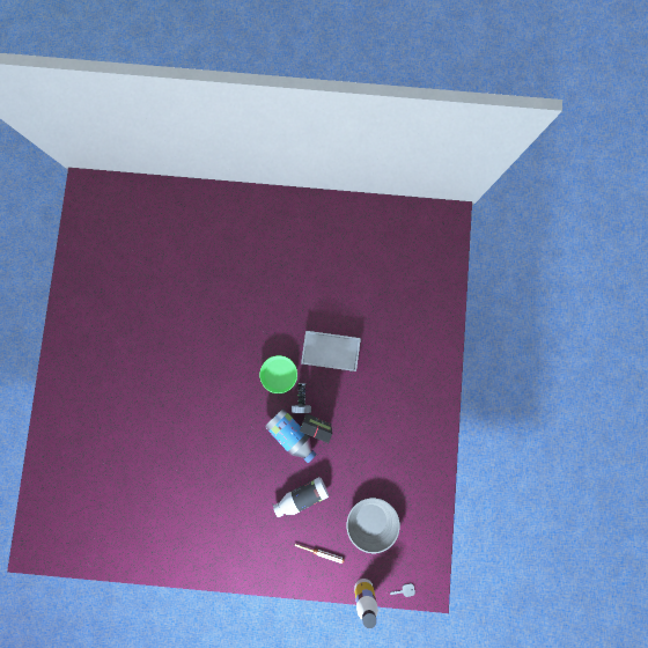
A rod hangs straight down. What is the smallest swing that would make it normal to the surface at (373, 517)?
0 degrees.

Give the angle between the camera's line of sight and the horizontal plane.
85 degrees.

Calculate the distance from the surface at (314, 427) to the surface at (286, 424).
12 cm.

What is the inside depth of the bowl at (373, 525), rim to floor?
4 cm.

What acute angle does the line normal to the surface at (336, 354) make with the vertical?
0 degrees.

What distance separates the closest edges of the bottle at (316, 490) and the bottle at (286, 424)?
4 cm.

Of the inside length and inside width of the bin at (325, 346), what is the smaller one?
7 cm.

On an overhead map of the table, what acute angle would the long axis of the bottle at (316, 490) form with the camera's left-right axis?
26 degrees.

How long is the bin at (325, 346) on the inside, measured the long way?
13 cm.

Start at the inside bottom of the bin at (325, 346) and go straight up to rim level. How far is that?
3 cm.

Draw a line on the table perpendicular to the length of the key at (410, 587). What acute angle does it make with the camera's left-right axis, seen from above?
81 degrees.

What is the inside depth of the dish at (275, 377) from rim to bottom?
3 cm.

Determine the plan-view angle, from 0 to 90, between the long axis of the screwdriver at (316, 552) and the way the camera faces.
72 degrees.

